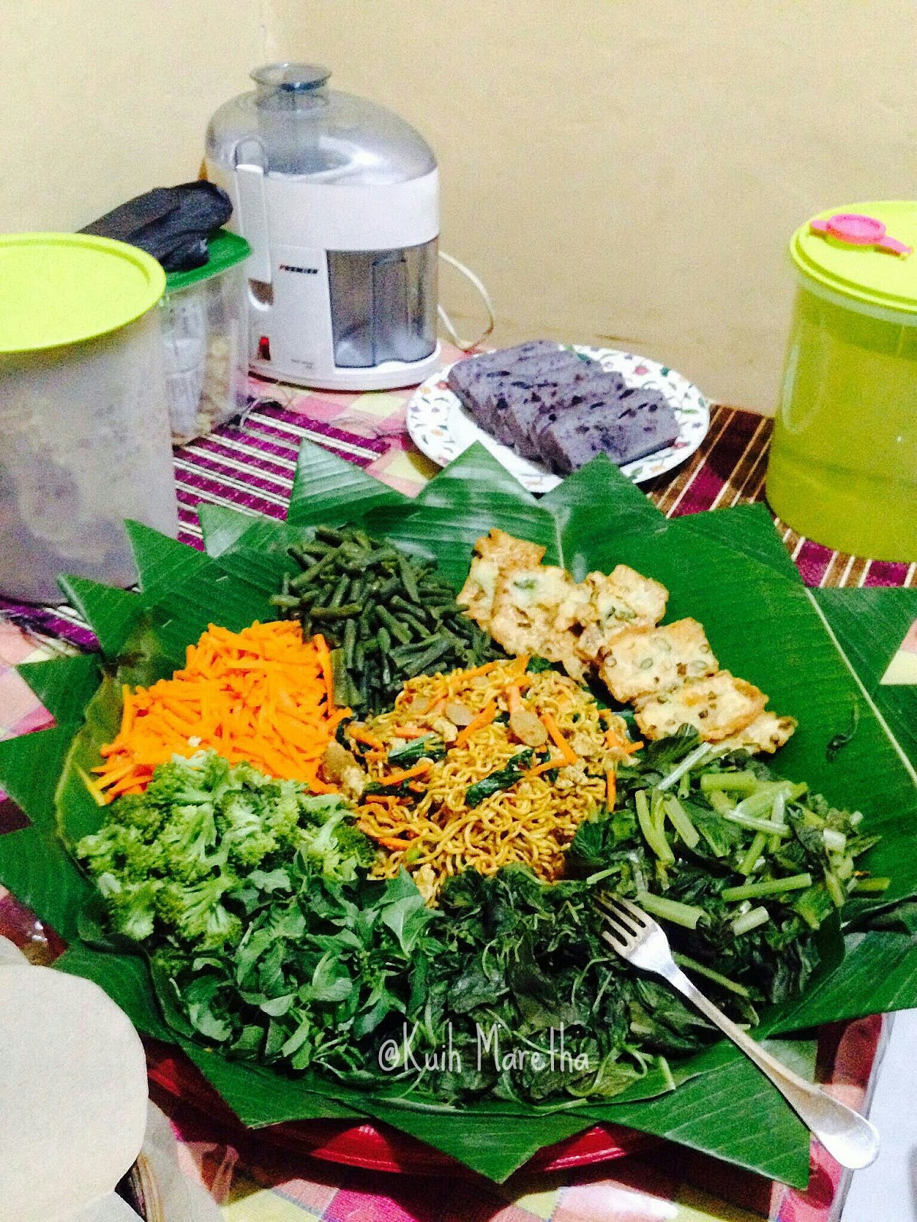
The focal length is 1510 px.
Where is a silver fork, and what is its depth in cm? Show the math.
Pixel: (790, 1084)
Edge pixels: (599, 901), (873, 1160)
Size in the image = √((873 − 599)² + (1160 − 901)²) = 377 px
Physical size ≈ 18.0 cm
Distance from the camera = focal length × physical size / size in the image = 1510 × 18.0 / 377 = 72.1 cm
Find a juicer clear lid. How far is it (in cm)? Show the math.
Pixel: (315, 131)
Edge pixels: (217, 111), (434, 158)
Size in the image = √((434 − 217)² + (158 − 111)²) = 222 px
Physical size ≈ 17.8 cm
Distance from the camera = focal length × physical size / size in the image = 1510 × 17.8 / 222 = 121.1 cm
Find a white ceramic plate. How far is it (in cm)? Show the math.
Pixel: (458, 427)
Edge pixels: (407, 429), (708, 412)
Size in the image = √((708 − 407)² + (429 − 412)²) = 301 px
Physical size ≈ 23.7 cm
Distance from the camera = focal length × physical size / size in the image = 1510 × 23.7 / 301 = 118.9 cm
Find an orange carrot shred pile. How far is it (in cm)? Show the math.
Pixel: (231, 710)
Edge pixels: (102, 751), (329, 678)
Size in the image = √((329 − 102)² + (751 − 678)²) = 238 px
Physical size ≈ 13.8 cm
Distance from the camera = focal length × physical size / size in the image = 1510 × 13.8 / 238 = 87.6 cm
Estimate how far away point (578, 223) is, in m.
1.507
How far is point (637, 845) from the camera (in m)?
0.801
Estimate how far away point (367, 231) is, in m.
1.190
